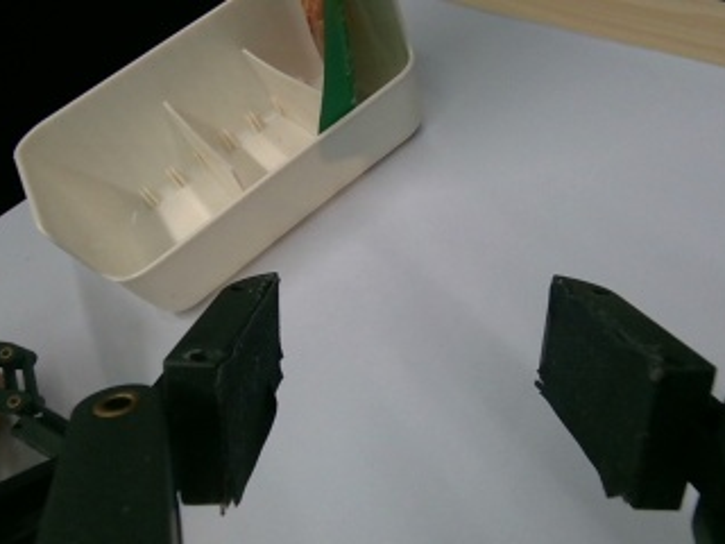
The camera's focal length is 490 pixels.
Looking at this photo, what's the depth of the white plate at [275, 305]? I'd need a view that shows the white plate, and this one doesn't.
